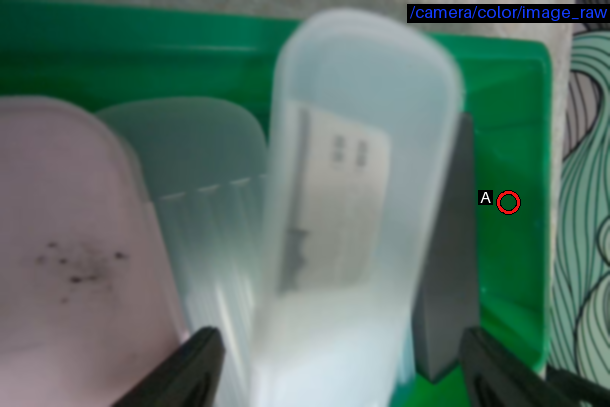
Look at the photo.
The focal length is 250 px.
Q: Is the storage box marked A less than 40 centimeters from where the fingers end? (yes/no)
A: yes
